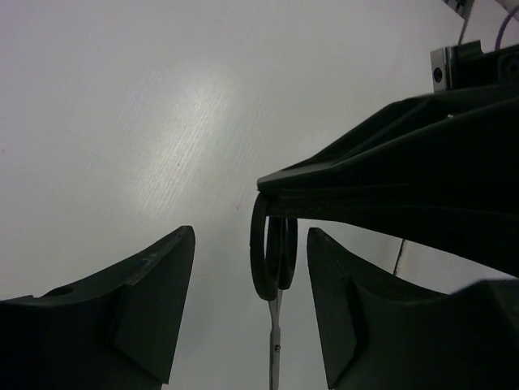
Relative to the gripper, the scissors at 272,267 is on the right.
